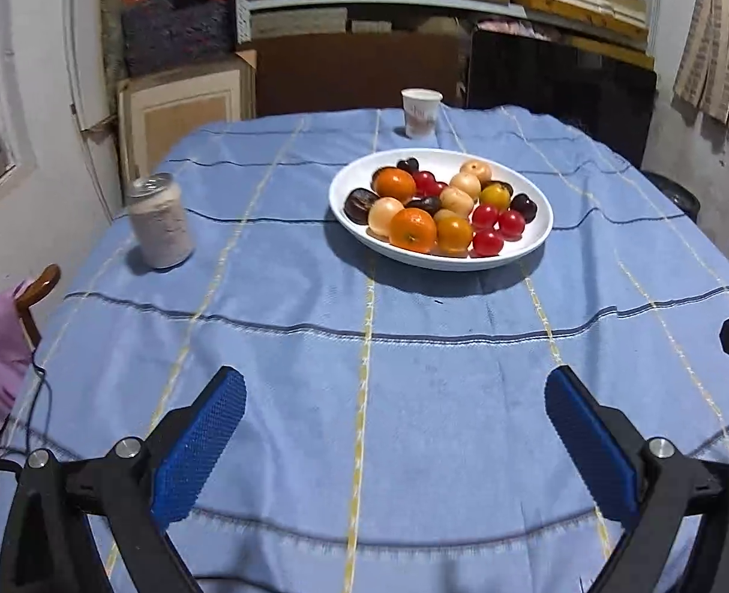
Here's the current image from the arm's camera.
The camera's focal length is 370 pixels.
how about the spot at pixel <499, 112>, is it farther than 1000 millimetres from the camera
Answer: no
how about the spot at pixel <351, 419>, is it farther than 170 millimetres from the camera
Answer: yes
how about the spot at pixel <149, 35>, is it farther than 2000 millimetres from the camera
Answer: no
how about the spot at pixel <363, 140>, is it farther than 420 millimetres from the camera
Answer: yes
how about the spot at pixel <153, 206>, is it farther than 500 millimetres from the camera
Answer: no
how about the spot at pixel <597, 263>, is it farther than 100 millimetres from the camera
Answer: yes
